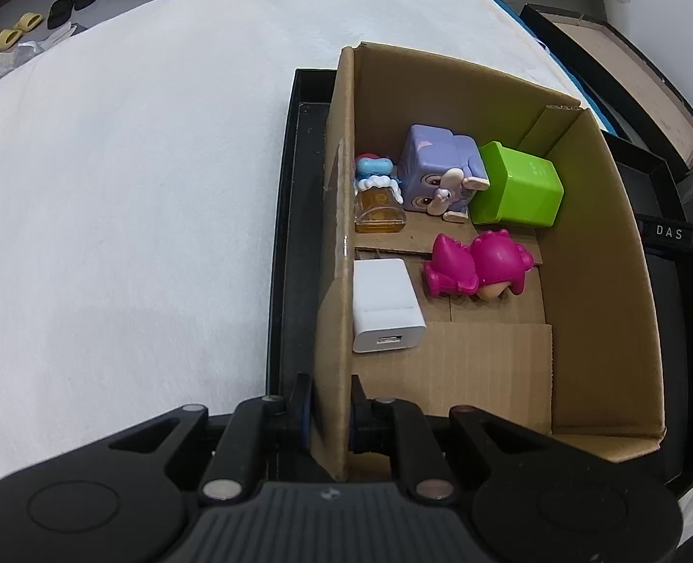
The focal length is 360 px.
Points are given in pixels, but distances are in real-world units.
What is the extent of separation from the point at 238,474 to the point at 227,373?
0.14 metres

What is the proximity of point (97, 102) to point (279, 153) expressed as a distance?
187 millimetres

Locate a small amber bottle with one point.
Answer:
[377, 201]

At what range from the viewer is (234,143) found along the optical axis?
0.24 metres

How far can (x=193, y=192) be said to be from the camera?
22.0cm

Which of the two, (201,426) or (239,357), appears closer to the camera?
(201,426)

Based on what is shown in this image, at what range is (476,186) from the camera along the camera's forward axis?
195 mm

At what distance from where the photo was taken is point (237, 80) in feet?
0.84

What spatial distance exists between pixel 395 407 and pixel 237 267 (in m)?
0.14

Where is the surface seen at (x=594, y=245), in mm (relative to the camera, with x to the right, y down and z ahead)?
(144, -22, 173)

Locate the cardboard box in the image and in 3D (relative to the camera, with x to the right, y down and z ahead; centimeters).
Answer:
(596, 274), at (14.2, -0.5, 17.0)

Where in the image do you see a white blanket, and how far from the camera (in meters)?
(114,216), 0.208 meters

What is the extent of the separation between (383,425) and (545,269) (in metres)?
0.18

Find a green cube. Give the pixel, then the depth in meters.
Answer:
(518, 191), 0.194 meters

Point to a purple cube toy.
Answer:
(440, 174)

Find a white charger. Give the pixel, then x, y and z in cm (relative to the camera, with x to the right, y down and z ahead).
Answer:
[384,306], at (1.8, 1.2, 17.4)

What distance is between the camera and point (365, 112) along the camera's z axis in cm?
19.4

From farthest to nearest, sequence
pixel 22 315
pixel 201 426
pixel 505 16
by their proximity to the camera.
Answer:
1. pixel 505 16
2. pixel 22 315
3. pixel 201 426

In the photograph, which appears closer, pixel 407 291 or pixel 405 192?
pixel 407 291

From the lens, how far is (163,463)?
0.06 metres

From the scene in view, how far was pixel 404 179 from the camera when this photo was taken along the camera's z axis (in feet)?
0.70

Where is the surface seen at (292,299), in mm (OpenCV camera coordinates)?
(-31, 10, 205)

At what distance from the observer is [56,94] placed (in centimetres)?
23.5
